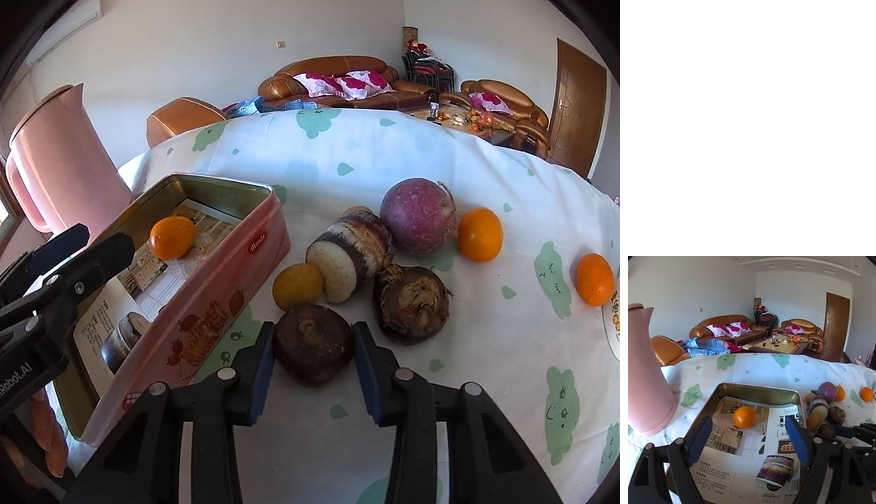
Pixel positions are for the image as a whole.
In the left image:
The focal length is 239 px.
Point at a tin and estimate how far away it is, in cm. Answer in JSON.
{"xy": [233, 248], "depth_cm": 12.3}
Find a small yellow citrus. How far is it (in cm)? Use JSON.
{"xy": [297, 287], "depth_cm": 12.6}
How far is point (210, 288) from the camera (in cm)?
11.5
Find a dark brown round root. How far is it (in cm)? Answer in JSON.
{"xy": [314, 343], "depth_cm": 10.3}
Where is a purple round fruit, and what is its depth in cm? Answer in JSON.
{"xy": [419, 217], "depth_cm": 12.3}
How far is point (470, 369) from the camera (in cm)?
10.1
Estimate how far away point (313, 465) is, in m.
0.084
